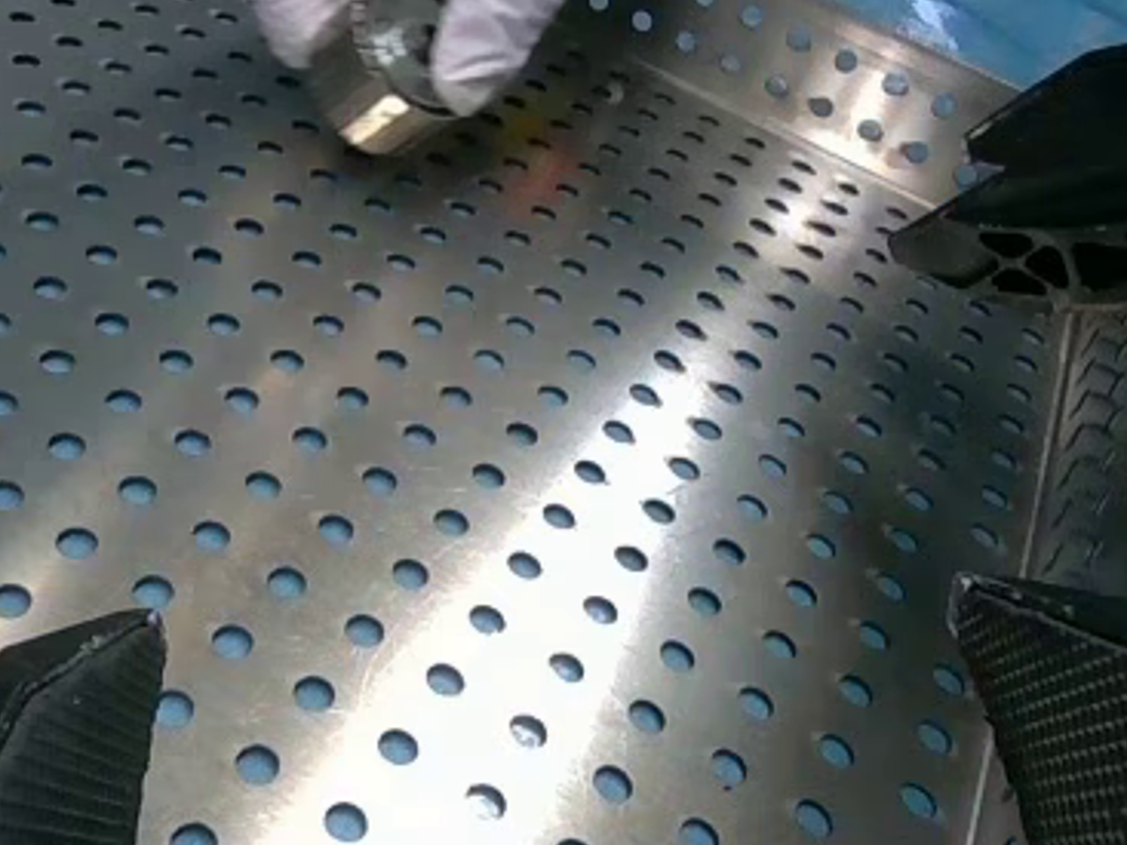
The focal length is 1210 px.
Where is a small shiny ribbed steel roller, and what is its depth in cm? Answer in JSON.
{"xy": [370, 78], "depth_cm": 28.0}
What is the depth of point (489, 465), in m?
0.23
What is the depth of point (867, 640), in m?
0.22
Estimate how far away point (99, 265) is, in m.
0.24
